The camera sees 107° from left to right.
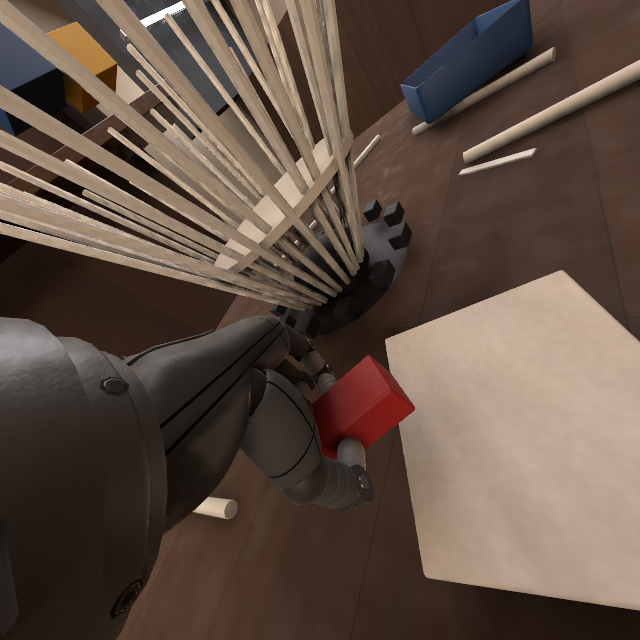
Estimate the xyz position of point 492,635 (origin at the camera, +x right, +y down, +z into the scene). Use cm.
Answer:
(9.1, 16.6, 12.3)

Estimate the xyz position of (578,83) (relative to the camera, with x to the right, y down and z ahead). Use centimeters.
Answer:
(33.6, -30.7, 30.5)

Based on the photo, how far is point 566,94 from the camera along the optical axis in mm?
308

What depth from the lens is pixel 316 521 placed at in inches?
8.44

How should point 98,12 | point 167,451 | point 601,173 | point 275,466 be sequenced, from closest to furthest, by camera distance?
1. point 167,451
2. point 275,466
3. point 601,173
4. point 98,12

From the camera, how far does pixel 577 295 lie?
0.427ft

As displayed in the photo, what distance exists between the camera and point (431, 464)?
0.131 meters

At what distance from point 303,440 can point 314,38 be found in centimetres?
25.3

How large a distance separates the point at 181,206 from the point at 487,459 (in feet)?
0.830

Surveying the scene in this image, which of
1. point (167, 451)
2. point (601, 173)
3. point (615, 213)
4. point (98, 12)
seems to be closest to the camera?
point (167, 451)

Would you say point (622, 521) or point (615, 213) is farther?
point (615, 213)

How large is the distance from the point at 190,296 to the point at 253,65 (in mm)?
1130

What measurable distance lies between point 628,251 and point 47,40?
38.3cm

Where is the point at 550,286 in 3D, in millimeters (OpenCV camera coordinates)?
(139, -20, 141)

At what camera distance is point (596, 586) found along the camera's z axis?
0.266 ft

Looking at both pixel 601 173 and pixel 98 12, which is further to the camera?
pixel 98 12

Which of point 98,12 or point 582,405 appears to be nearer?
point 582,405

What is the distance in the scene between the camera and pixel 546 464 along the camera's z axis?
0.104m

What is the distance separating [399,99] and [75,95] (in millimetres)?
1494

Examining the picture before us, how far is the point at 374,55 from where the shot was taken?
1222 mm

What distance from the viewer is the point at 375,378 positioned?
122mm

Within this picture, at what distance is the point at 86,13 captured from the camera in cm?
107.9

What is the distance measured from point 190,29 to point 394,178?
191.3 cm
